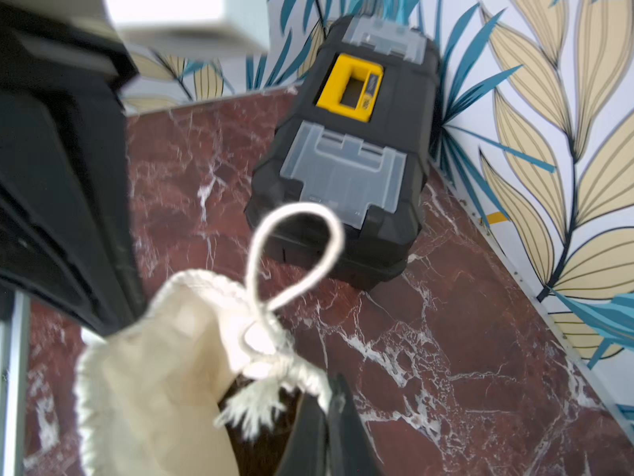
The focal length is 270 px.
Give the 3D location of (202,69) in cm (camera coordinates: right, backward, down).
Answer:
(-25.5, -60.1, -35.3)

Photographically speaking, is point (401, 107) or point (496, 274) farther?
point (496, 274)

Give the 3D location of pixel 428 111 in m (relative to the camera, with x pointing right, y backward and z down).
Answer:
(0.156, -0.366, -0.165)

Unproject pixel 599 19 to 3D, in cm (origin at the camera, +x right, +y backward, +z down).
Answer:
(33.4, -30.0, -24.0)

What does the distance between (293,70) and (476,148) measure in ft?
1.56

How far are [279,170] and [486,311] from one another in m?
0.39

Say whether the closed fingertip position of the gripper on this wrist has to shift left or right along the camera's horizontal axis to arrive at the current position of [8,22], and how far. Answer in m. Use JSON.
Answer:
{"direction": "left", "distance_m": 0.098}

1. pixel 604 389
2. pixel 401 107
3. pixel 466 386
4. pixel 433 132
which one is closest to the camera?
pixel 401 107

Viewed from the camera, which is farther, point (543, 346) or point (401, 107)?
point (543, 346)

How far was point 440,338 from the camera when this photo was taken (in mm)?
405

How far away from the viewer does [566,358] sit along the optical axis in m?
0.41

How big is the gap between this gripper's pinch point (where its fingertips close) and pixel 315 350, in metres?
0.30

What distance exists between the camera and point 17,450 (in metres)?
0.31

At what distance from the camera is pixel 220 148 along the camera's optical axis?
1.745 feet

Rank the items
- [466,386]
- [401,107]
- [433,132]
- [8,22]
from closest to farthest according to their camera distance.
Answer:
1. [8,22]
2. [401,107]
3. [466,386]
4. [433,132]

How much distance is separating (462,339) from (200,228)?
451mm

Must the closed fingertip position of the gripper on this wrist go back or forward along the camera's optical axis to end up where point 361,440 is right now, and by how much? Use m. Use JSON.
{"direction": "back", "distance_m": 0.031}

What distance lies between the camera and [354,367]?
378 mm

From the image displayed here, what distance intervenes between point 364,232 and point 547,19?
14.84 inches

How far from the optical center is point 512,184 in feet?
1.48

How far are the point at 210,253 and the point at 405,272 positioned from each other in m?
0.32

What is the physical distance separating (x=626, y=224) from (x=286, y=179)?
43.8cm

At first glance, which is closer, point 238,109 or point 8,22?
point 8,22

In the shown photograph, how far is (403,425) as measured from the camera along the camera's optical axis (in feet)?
1.15

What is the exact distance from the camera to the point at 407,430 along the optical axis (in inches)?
13.77

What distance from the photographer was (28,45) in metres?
0.09

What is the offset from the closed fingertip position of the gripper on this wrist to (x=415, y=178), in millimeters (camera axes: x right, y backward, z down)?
(109, -207, -113)
